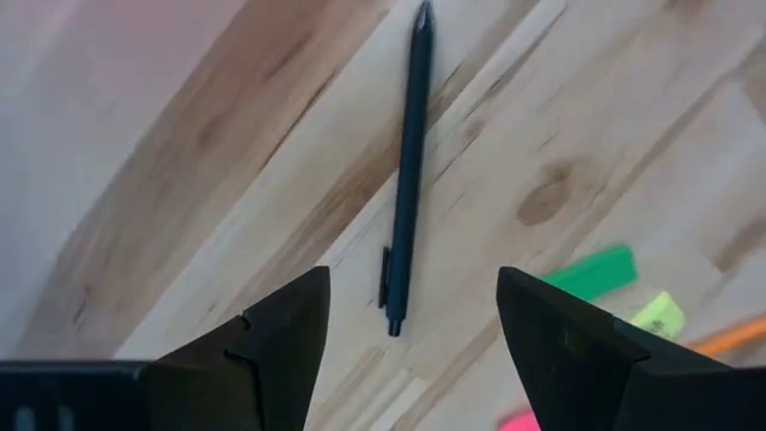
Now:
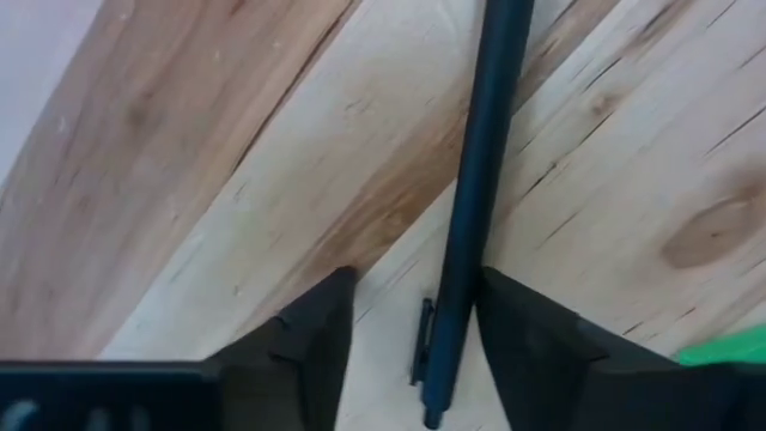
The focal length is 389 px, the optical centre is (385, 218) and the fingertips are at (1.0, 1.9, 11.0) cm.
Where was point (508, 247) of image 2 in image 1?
[429, 213]
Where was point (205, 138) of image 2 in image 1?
[245, 149]
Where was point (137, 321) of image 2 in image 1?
[188, 273]
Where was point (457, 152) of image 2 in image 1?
[396, 157]
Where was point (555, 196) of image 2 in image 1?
[453, 181]
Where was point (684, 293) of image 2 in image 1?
[533, 241]
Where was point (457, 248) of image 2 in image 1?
[400, 218]
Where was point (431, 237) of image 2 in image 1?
[382, 208]
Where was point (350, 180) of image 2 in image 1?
[331, 174]
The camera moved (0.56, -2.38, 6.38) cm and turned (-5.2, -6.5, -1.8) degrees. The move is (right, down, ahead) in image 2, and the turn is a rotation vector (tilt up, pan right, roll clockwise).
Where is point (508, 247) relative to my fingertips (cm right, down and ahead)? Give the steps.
Match in image 1: (429, 213)
Lens distortion: small
Without the rotation = (429, 213) rotated by (5.2, 6.5, 1.8) degrees = (476, 179)
Shift in y = 179 - 247 = -68 px
Pixels from centre = 179 - 218 = -39 px
Depth = (focal length * move down - pixels from centre * move ahead) / shift = (389 * (-2.38) - (-39) * 6.38) / (-68) = (-925.82 - (-248.82)) / (-68) = -677 / (-68) = 10.0 cm
Right of the camera = (x - centre x) * depth / focal length = (508 - 385) * 10.0 / 389 = 3.2 cm
Down from the camera = (y - centre y) * depth / focal length = (247 - 218) * 10.0 / 389 = 0.7 cm
Offset = (right, down, depth) - fingertips = (3.2, 0.7, 10.0) - (1.0, 1.9, 11.0) = (2.2, -1.2, -1.0) cm
Would the fingertips close on that exact spot? maybe
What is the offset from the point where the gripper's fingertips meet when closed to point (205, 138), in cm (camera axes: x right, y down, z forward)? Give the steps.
Match in image 1: (245, 149)
Lens distortion: small
Without the rotation = (245, 149) rotated by (5.2, 6.5, 1.8) degrees = (294, 111)
Shift in x = 294 - 205 = 89 px
Pixels from centre = 294 - 385 = -91 px
Depth = (focal length * move right - pixels from centre * move ahead) / shift = (389 * 0.56 - (-91) * 6.38) / 89 = (217.84 - (-580.58)) / 89 = 798.42 / 89 = 9.0 cm
Right of the camera = (x - centre x) * depth / focal length = (205 - 385) * 9.0 / 389 = -4.2 cm
Down from the camera = (y - centre y) * depth / focal length = (138 - 218) * 9.0 / 389 = -1.9 cm
Offset = (right, down, depth) - fingertips = (-4.2, -1.9, 9.0) - (1.0, 1.9, 11.0) = (-5.2, -3.8, -2.0) cm
Would the fingertips close on that exact spot? no
